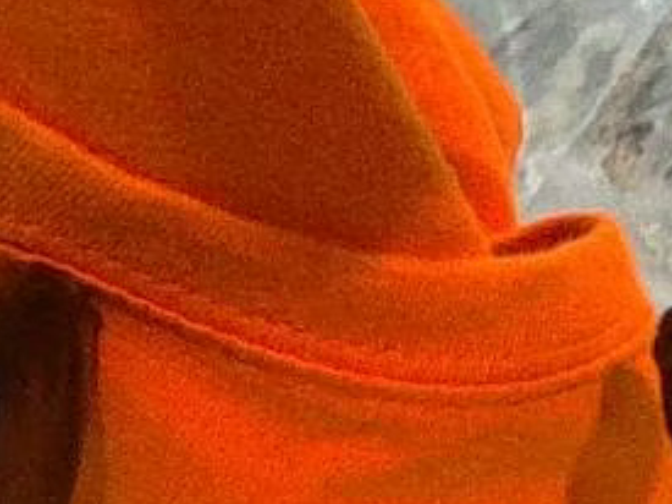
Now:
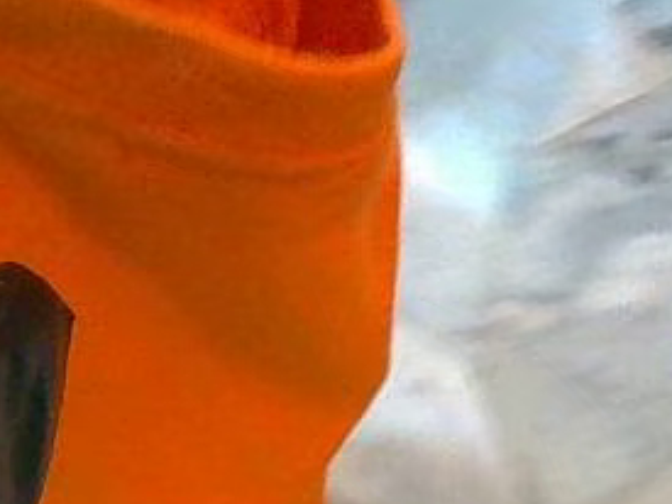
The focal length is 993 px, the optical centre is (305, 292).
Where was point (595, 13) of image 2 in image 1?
out of view
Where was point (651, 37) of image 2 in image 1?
out of view
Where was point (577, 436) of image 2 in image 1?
out of view
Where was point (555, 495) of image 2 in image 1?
out of view
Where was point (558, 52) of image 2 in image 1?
out of view
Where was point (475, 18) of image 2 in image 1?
out of view
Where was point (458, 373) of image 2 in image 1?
out of view
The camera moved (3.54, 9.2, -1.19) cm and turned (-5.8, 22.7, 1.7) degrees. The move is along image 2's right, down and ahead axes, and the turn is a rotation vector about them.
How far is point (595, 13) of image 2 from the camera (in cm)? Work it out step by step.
In image 1: out of view, so can't triangulate
Depth ≈ 93.2 cm
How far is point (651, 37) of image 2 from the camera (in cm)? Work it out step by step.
In image 1: out of view, so can't triangulate
Depth ≈ 91.6 cm
